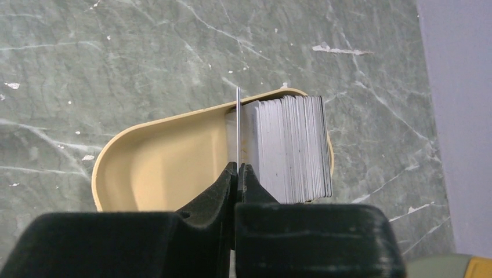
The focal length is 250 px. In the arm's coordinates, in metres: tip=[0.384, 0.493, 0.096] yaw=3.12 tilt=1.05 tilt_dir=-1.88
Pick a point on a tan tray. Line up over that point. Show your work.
Tan tray: at (161, 161)
Going straight down, the gripper lands at: (203, 168)
Offset right in the image ≈ -0.035 m
Offset up in the image ≈ 0.005 m
Image right, in the arm's axes = (cos(yaw), sin(yaw)) = (cos(3.12), sin(3.12)) = (-1.000, 0.022)
Image up, in the arm's axes = (-sin(yaw), cos(yaw)) = (-0.022, -1.000)
Move = offset right · image right + offset up · image up = -0.035 · (-1.000, 0.022) + 0.005 · (-0.022, -1.000) = (0.035, -0.006) m
Goal = tip + move = (0.384, 0.493) + (0.035, -0.006) = (0.419, 0.487) m
Length of the move = √(0.035² + (-0.006)²) = 0.036 m
Lined up before moving (within 0.02 m)? 0.036 ≥ 0.02, so no
